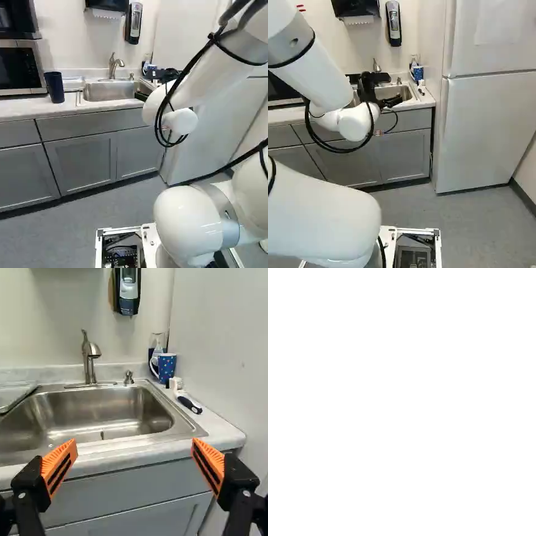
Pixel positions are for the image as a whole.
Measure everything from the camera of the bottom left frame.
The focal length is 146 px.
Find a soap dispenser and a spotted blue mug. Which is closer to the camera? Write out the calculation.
Soap dispenser: at (128, 286), depth ~ 59.9 cm
Spotted blue mug: at (165, 366), depth ~ 69.6 cm
Compare the depths: 59.9 < 69.6
Answer: soap dispenser
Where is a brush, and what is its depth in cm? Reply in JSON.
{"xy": [188, 403], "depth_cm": 49.9}
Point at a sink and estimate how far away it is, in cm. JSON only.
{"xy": [105, 409], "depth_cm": 74.3}
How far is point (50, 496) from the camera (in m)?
0.13
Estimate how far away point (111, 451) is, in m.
0.33
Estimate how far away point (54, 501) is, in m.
0.32
